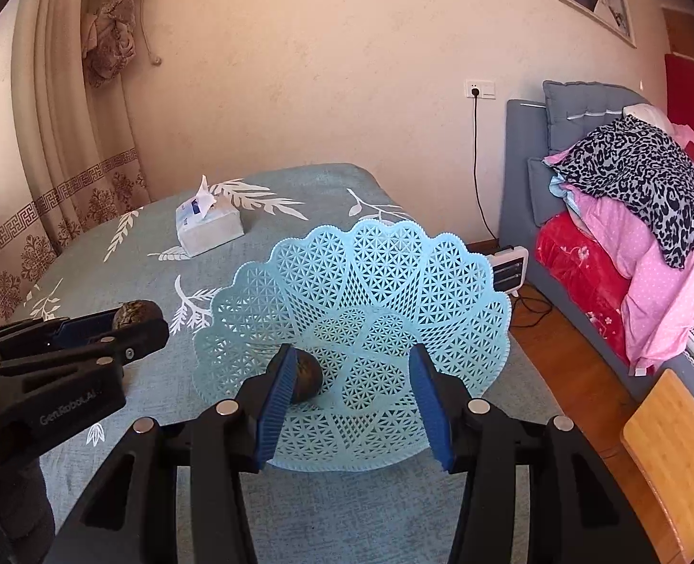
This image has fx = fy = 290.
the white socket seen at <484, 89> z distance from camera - 1.05 meters
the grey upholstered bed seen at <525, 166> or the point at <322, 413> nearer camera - the point at <322, 413>
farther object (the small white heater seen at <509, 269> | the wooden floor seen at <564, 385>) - the small white heater
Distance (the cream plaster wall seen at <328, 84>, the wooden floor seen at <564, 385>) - 1.49 meters
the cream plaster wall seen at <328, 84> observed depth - 0.97 meters
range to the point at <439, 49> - 0.93 meters
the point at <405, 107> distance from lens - 1.07 meters
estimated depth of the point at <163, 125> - 0.90 meters
